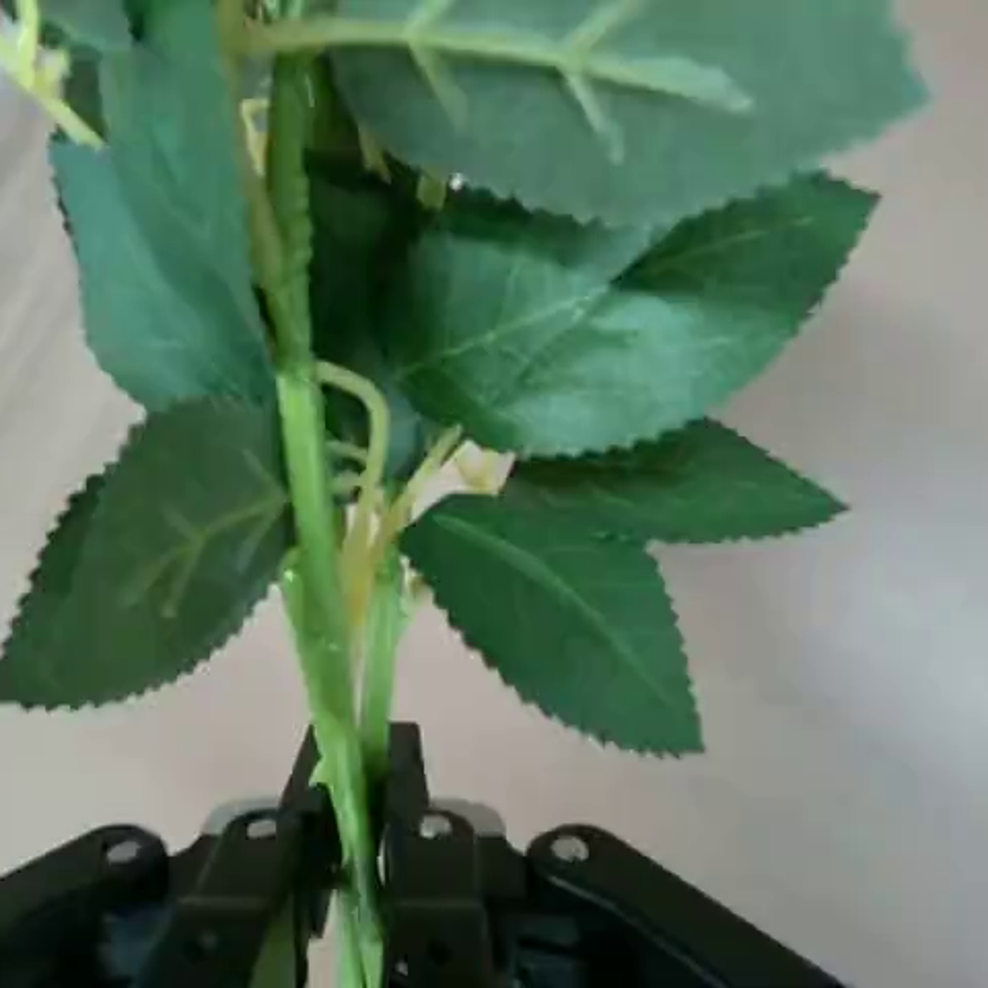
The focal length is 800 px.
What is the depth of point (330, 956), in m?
0.411
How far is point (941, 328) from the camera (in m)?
0.363
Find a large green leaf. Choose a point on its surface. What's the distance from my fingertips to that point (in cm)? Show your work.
Where the fingertips would meet: pixel (368, 764), depth ≈ 15.6 cm
Large green leaf: pixel (519, 340), depth ≈ 10.4 cm
Ahead = object depth - fingertip depth = 10.4 - 15.6 = -5.2 cm
Right of the fingertips ≈ 2.2 cm
Down from the fingertips ≈ -7.2 cm
Total distance = √(ahead² + right² + down²) = √((-5.2)² + 2.2² + (-7.2)²) = 9.1 cm
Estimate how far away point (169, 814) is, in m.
0.433
